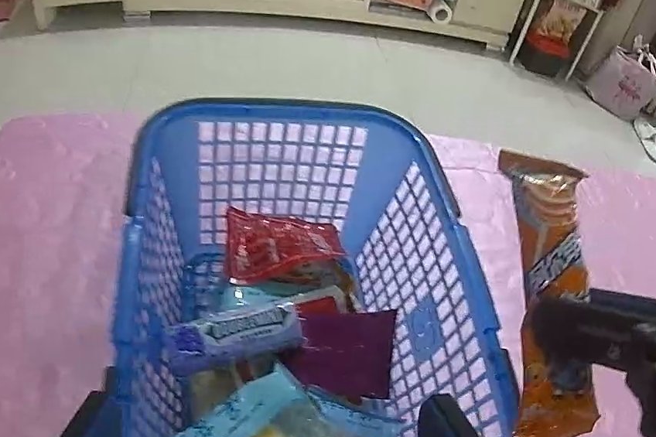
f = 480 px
(1) If someone claimed the purple packet at <346, 353> is larger than the blue plastic basket at <363, 171>, would they be in error?
Solution: yes
(2) Standing equally far from each, which of the purple packet at <346, 353> or the blue plastic basket at <363, 171> would call for the longer focal length to fill the shot?
Solution: the purple packet
